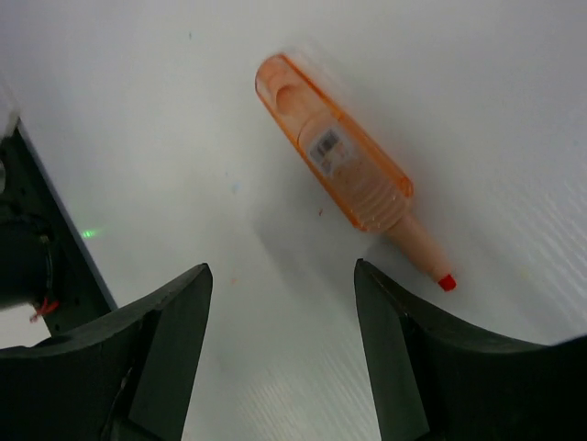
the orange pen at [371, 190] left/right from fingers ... Right 3 centimeters.
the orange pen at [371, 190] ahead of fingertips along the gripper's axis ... 1 centimeter.
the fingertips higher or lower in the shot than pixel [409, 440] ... Higher.
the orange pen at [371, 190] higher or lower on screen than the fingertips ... Higher.
